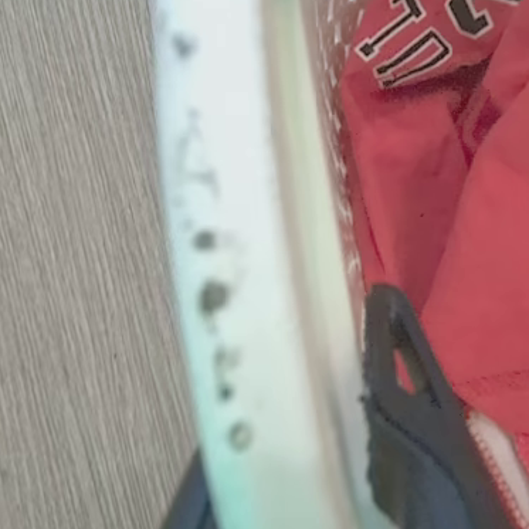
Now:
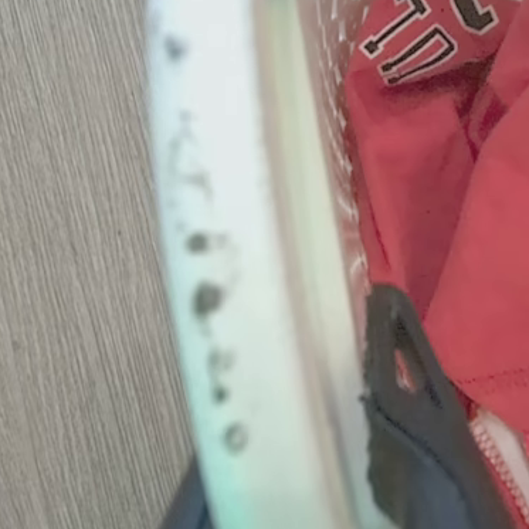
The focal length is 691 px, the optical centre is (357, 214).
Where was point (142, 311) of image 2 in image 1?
[139, 438]
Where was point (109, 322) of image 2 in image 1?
[105, 450]
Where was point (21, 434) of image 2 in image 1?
out of view
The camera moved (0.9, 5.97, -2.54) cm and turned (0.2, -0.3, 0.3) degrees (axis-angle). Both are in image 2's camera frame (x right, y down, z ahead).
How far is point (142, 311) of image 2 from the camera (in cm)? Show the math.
Same point in image 1: (139, 438)
Lens distortion: small
With the camera's turn undone = (139, 438) rotated by (-0.2, 0.3, -0.3) degrees = (144, 441)
Shift in y = 441 − 311 = 130 px
Pixels from centre = 441 − 214 = 227 px
Depth = (focal length × move down − pixels from centre × move ahead) / shift = (691 × 5.97 − 227 × (-2.54)) / 130 = (4125.27 − (-576.58)) / 130 = 4701.85 / 130 = 36.2 cm
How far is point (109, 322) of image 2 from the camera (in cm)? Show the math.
Same point in image 1: (105, 450)
Lens distortion: small
With the camera's turn undone = (105, 450) rotated by (-0.2, 0.3, -0.3) degrees = (110, 454)
Shift in y = 454 − 322 = 132 px
Pixels from centre = 454 − 214 = 240 px
Depth = (focal length × move down − pixels from centre × move ahead) / shift = (691 × 5.97 − 240 × (-2.54)) / 132 = (4125.27 − (-609.6)) / 132 = 4734.87 / 132 = 35.9 cm
